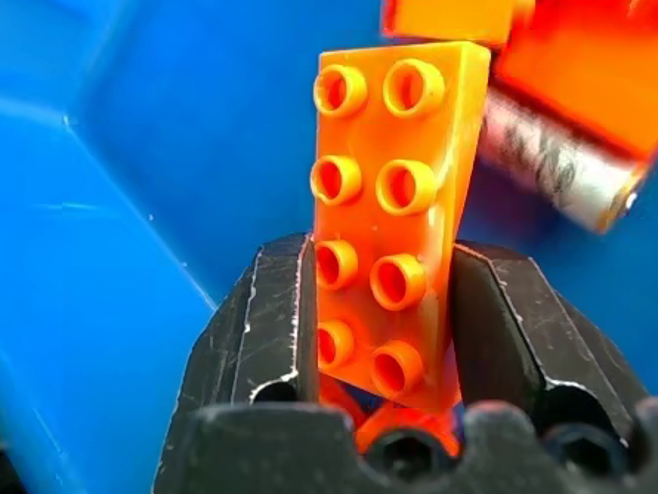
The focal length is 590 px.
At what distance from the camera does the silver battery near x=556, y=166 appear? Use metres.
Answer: 0.098
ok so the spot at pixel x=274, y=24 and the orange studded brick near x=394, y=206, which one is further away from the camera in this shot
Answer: spot at pixel x=274, y=24
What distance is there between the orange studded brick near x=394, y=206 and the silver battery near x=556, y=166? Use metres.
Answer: 0.028
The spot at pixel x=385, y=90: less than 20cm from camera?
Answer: Yes.
